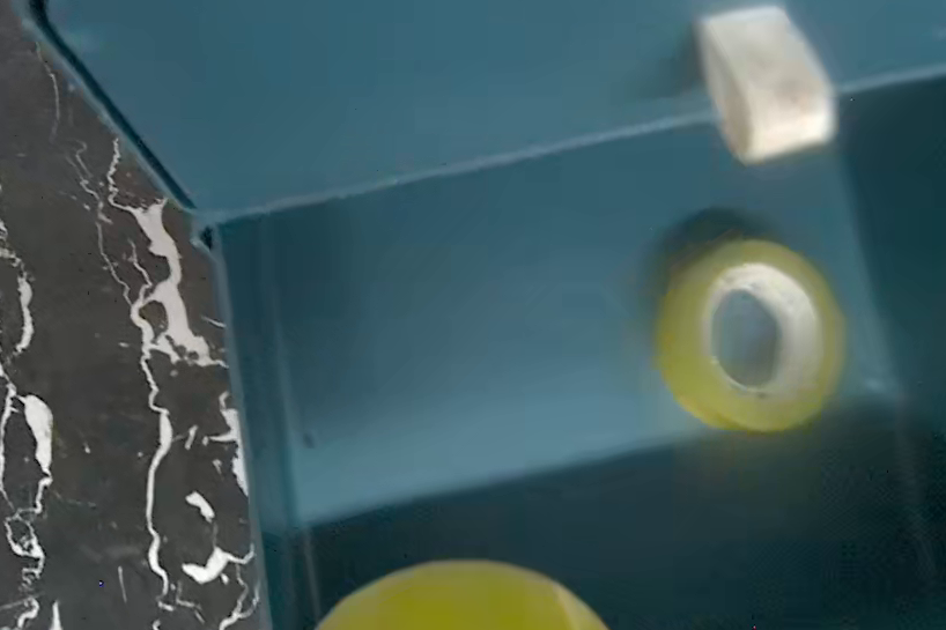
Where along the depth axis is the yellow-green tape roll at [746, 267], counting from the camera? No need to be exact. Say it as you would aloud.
twenty-two centimetres

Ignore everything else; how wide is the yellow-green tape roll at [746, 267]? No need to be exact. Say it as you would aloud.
five centimetres

